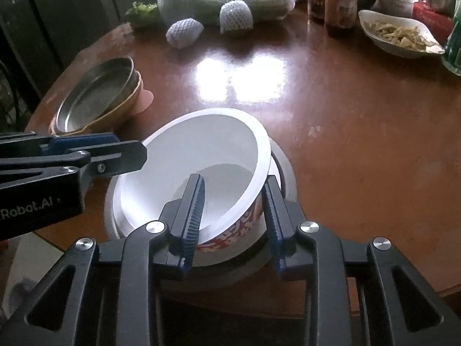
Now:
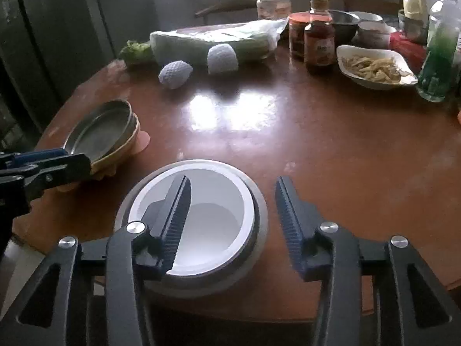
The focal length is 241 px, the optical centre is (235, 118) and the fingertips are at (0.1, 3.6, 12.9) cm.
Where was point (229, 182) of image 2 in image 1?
[243, 144]
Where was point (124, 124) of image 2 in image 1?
[125, 82]
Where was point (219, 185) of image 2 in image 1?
[232, 146]
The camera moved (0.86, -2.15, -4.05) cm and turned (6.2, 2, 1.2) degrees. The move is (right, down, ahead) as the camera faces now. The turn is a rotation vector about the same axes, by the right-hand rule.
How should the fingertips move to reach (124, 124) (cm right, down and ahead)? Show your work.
Match in image 1: (125, 82)
Lens distortion: too large to triangulate
Estimated depth ≈ 33.3 cm
Right of the camera ≈ -16.5 cm
Down from the camera ≈ 0.9 cm
Offset = (right, down, depth) - fingertips = (-16.5, 0.9, 33.3) - (0.1, 3.6, 12.9) = (-16.6, -2.7, 20.4) cm
Is that point where the fingertips would close? no
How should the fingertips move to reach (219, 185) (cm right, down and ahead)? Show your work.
Match in image 1: (232, 146)
Lens distortion: too large to triangulate
Estimated depth ≈ 22.2 cm
Right of the camera ≈ -1.6 cm
Down from the camera ≈ 6.3 cm
Offset = (right, down, depth) - fingertips = (-1.6, 6.3, 22.2) - (0.1, 3.6, 12.9) = (-1.7, 2.7, 9.3) cm
Is that point where the fingertips would close? no
